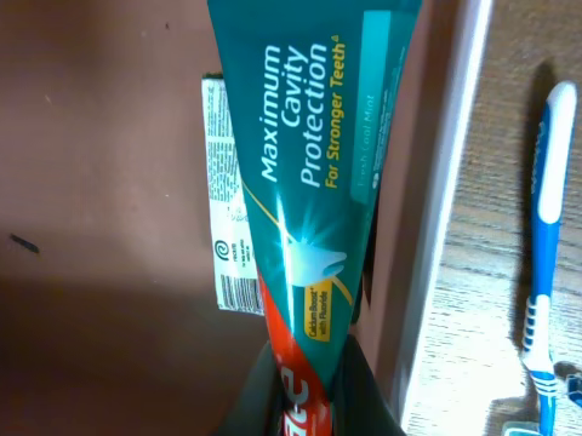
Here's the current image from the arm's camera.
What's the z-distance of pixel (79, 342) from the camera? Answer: 20.3 centimeters
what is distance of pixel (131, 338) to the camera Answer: 19.9 centimeters
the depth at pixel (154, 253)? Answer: 18.2 centimeters
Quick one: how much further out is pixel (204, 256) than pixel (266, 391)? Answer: 11.4 centimeters
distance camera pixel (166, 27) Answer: 15.0 centimeters
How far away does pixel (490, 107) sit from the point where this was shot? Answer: 14.5 centimeters
